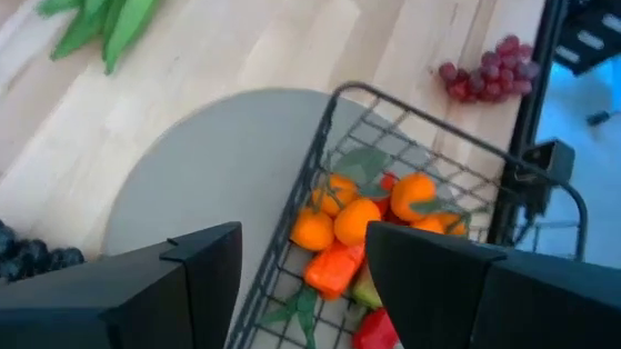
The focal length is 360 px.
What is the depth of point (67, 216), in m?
0.331
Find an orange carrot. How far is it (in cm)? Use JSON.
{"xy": [330, 270], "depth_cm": 32.2}
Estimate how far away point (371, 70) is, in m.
0.442
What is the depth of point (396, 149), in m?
0.419
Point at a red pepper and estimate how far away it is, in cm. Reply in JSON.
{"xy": [374, 338], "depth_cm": 32.2}
